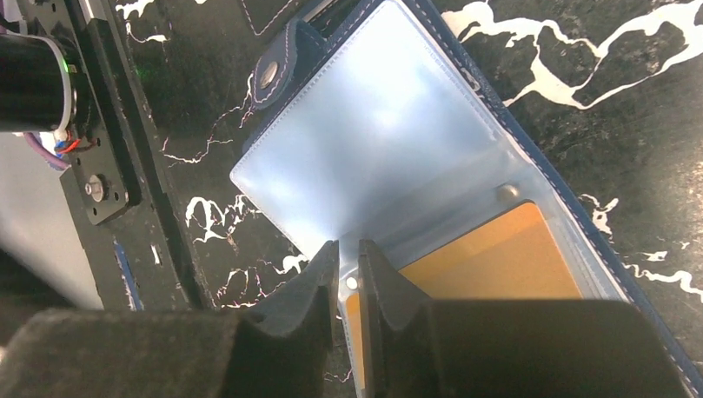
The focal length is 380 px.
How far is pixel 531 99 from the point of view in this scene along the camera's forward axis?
113 mm

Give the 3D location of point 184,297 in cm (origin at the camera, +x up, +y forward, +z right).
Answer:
(-6.5, 24.8, -11.0)

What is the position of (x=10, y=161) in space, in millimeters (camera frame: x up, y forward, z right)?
(39, 385, -350)

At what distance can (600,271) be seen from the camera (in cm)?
10.2

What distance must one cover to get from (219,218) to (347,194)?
10.4 cm

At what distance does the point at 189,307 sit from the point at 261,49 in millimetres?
172

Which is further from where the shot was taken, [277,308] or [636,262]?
[636,262]

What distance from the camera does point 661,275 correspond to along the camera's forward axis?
0.103 m

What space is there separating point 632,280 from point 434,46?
87 millimetres

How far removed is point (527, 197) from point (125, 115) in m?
0.247

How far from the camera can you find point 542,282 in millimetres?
105

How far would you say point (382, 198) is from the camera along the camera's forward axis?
0.128m

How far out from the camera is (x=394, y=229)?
131 mm

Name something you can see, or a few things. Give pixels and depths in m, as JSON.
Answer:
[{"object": "orange credit card", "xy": [497, 258], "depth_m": 0.110}]

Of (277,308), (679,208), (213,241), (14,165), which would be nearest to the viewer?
(277,308)

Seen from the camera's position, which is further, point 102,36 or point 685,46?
point 102,36

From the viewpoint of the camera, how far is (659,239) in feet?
0.333

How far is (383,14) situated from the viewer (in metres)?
0.103
